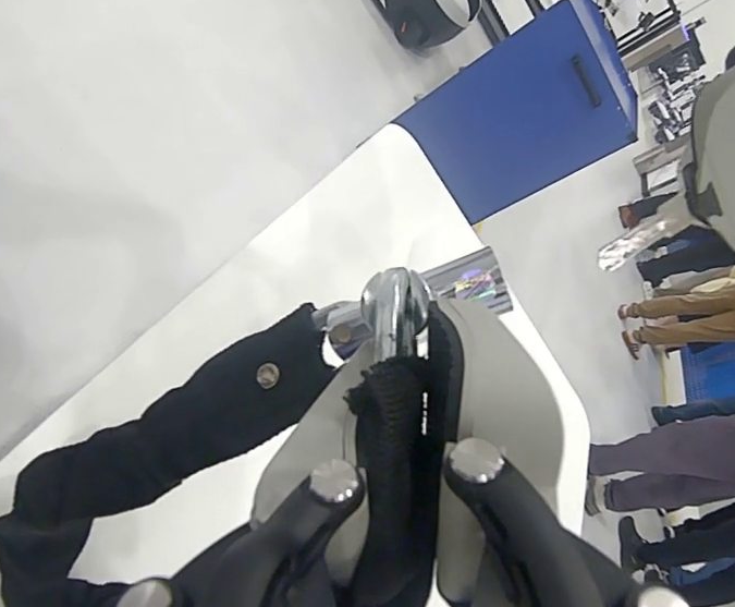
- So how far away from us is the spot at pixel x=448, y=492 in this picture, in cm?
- 8.7 centimetres.
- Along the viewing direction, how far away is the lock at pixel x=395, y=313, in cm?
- 12.2 centimetres.
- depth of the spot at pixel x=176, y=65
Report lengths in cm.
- 139.7 centimetres.
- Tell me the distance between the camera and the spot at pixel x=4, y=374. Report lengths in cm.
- 82.7 centimetres.
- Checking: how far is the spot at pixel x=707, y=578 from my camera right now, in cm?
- 219.6 centimetres.
